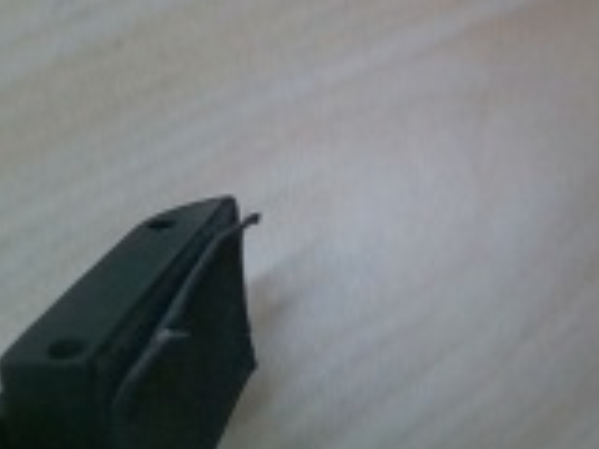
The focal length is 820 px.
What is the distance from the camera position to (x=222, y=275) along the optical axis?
91mm

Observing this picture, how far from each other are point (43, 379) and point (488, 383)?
0.218 ft

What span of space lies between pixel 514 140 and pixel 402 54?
0.02 metres

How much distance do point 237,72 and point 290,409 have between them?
5.2 centimetres

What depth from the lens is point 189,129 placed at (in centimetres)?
12.8

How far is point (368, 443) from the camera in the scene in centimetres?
11.3

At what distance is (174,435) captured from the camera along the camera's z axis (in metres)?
0.08

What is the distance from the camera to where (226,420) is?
0.10 m

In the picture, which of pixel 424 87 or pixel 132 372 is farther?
pixel 424 87

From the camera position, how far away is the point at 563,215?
122 millimetres

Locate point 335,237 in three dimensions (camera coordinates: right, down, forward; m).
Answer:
(0.006, 0.002, 0.122)

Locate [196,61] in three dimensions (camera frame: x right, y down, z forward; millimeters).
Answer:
(-16, -26, 132)

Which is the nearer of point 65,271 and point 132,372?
point 132,372

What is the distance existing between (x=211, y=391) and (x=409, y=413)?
0.120 ft

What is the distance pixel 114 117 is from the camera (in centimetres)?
12.9

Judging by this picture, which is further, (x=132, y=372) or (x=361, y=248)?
(x=361, y=248)

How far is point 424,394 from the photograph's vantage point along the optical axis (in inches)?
4.52

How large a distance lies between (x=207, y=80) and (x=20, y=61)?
28 millimetres

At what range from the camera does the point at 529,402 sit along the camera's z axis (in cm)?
11.4

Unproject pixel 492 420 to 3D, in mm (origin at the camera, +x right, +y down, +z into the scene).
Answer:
(27, 28, 113)

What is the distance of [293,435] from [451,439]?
0.02m
